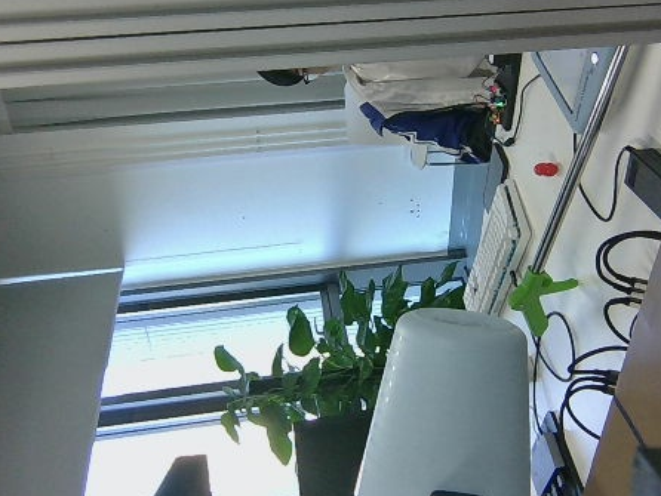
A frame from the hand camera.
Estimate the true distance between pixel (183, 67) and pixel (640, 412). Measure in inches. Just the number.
23.5
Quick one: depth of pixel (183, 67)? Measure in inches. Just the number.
18.1
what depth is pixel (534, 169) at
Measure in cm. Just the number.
106.6
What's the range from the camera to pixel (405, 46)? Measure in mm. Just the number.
470
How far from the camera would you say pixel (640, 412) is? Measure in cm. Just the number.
73.9
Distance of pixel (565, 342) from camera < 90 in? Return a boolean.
true
